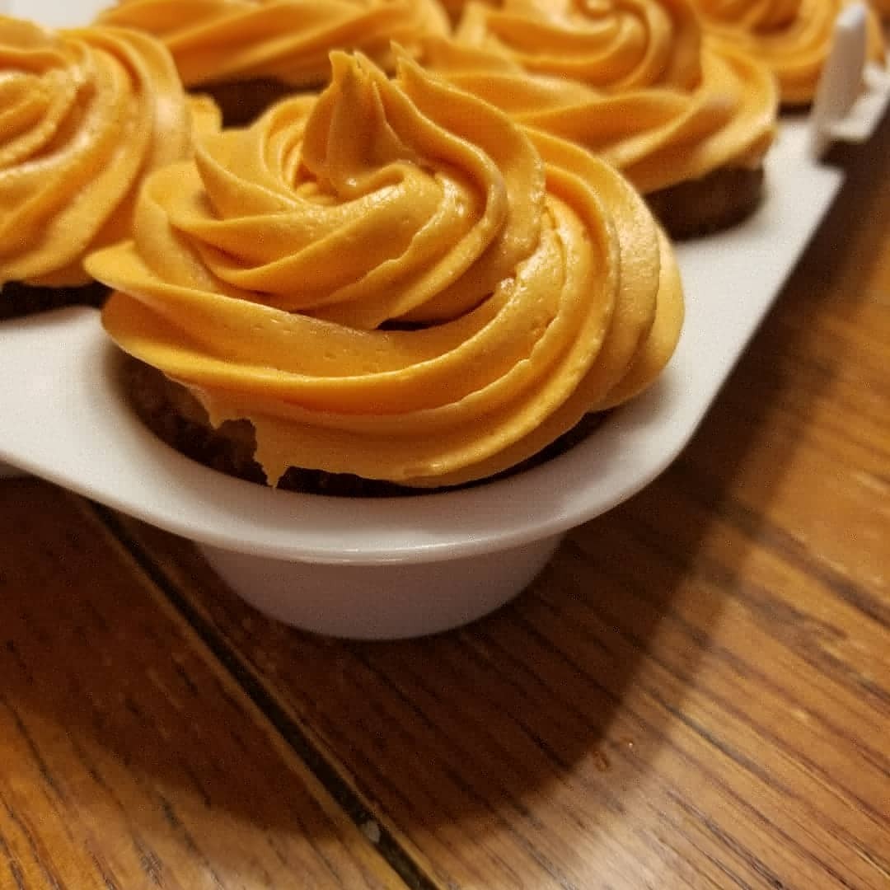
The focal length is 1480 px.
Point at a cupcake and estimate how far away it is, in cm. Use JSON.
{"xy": [391, 284], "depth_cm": 18.5}
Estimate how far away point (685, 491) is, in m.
0.229
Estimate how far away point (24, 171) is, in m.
0.217
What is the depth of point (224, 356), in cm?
18.3
